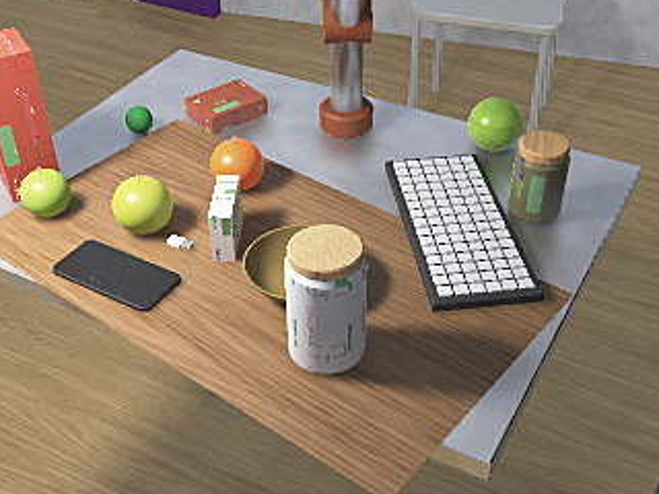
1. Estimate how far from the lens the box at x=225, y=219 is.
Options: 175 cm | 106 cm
106 cm
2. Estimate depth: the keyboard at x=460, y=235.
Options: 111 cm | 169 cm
111 cm
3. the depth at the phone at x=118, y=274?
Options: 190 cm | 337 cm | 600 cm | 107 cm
107 cm
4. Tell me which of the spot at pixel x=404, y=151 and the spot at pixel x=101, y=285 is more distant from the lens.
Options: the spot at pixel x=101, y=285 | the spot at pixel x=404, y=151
the spot at pixel x=404, y=151
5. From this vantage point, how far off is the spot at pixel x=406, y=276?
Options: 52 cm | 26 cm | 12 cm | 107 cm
107 cm
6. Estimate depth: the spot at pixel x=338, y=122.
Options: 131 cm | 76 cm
131 cm
